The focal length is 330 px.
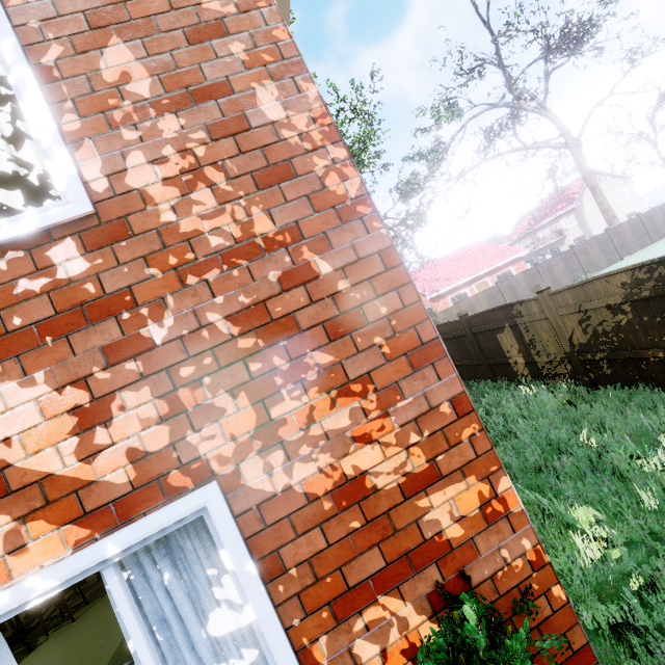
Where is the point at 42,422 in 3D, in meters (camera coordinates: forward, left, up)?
(1.68, 1.46, -0.45)

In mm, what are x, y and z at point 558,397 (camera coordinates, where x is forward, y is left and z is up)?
(7188, -4885, -1404)

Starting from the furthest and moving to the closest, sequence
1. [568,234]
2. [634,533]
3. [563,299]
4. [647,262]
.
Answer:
[568,234] > [563,299] > [647,262] > [634,533]

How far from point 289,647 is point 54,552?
4.13 feet

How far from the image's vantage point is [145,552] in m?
1.80

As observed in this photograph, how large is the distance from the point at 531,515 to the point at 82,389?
4.91 m

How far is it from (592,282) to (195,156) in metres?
6.85

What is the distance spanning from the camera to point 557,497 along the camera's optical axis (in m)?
4.51

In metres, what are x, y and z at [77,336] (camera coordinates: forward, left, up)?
(1.75, 1.34, -0.02)

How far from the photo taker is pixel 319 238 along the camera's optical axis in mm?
2012

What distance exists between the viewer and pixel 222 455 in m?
1.79

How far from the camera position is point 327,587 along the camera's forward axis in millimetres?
1788

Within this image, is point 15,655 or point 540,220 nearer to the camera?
point 15,655

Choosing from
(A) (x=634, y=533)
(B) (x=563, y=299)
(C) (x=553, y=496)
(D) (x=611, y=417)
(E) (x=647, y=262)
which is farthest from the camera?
(B) (x=563, y=299)

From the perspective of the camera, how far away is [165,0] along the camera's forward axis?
2.04 metres

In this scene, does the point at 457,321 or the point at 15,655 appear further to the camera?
the point at 457,321

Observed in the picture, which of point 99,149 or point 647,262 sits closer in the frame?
point 99,149

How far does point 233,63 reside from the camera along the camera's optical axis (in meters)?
2.06

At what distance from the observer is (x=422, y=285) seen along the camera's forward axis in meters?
30.0

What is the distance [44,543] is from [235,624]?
1.06 metres

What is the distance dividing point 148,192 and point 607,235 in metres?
31.3

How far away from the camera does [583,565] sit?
3391 mm

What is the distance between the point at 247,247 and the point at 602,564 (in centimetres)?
464
